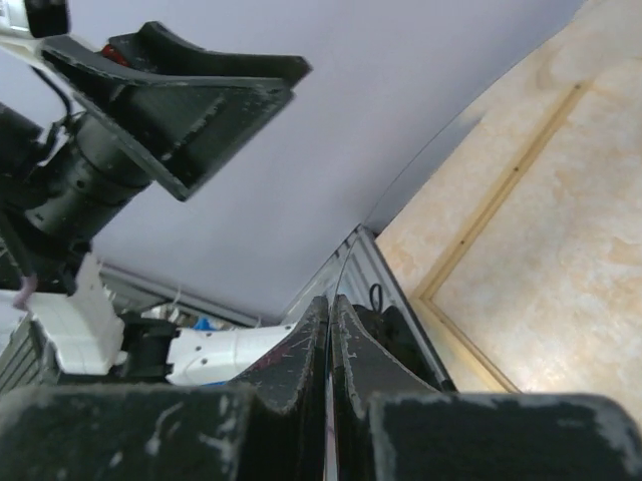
depth reading for pixel (97, 112):
222 mm.
pixel (416, 138) camera distance:
738 mm.
camera-to-pixel (415, 29) distance:
630 mm.
nearest to cam (pixel (402, 180)|pixel (415, 443)):
Pixel (415, 443).
lens-to-pixel (419, 238) distance:
677 mm.
